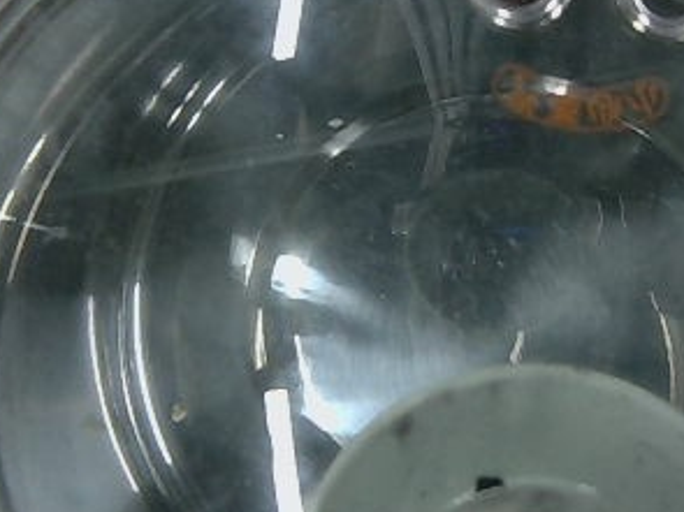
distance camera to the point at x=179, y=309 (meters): 0.27
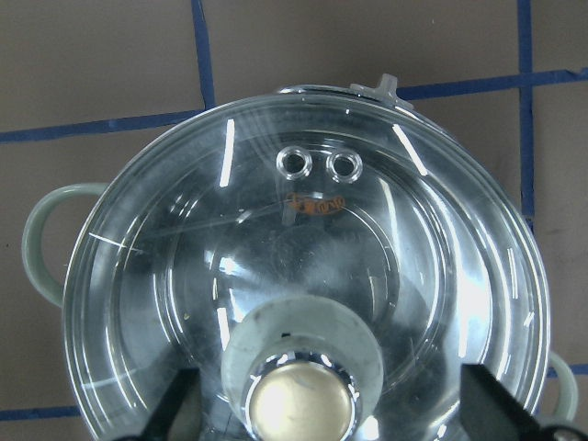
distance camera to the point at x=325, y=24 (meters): 0.32
